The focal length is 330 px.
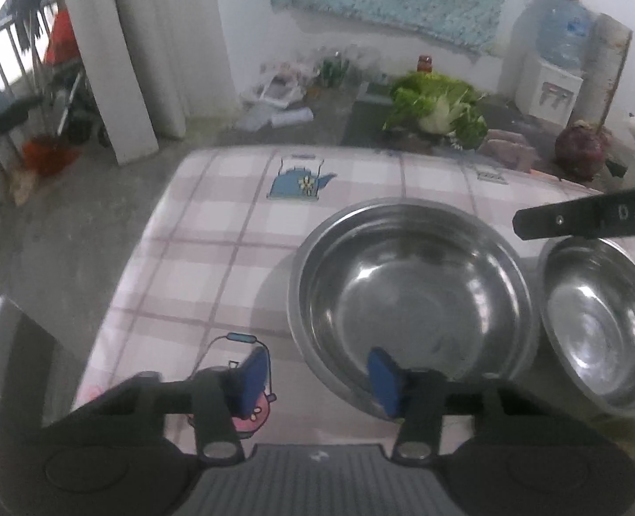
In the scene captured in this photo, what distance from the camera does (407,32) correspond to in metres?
1.43

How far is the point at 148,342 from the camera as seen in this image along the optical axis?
0.23 metres

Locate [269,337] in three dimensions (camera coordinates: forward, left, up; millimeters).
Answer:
(229, 34, -57)

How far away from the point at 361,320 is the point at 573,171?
480mm

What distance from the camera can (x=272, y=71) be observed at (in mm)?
1527

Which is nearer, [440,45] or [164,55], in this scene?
[164,55]

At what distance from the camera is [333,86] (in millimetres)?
1559

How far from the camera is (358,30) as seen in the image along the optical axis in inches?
58.38

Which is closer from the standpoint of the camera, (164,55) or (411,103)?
(411,103)

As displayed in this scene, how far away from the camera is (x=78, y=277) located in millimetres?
895

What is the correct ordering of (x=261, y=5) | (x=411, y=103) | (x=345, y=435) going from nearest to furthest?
1. (x=345, y=435)
2. (x=411, y=103)
3. (x=261, y=5)

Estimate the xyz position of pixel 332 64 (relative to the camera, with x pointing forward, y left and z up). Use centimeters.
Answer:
(148.1, -7.4, 99.7)

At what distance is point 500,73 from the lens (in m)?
1.45

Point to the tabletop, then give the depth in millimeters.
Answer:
(227, 241), 289 millimeters

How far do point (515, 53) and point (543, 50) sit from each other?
20.9 centimetres

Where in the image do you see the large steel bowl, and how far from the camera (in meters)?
[411,294], 0.229 meters

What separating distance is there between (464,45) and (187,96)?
4.793ft

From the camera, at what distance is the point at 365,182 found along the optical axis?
329 millimetres

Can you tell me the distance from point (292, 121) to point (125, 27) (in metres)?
0.86

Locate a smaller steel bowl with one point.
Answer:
(602, 325)
